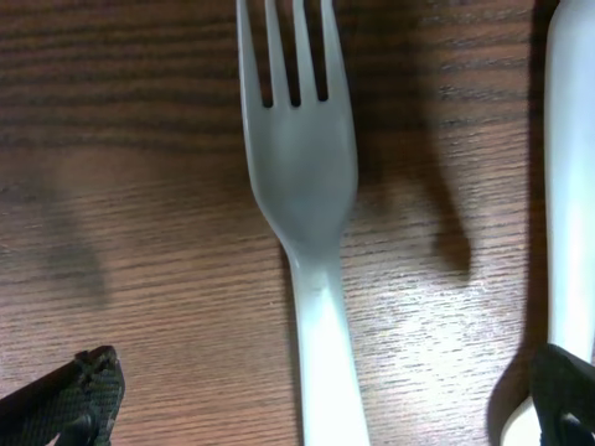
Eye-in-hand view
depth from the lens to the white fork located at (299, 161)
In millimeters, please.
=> 95 millimeters.
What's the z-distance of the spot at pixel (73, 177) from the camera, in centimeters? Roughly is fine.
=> 10 centimeters.
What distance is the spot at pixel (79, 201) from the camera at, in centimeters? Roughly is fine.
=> 10 centimeters.
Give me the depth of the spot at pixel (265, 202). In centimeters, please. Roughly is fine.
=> 10 centimeters.
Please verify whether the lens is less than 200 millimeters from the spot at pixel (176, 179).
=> Yes.
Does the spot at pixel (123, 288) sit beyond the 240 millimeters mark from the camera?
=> No.
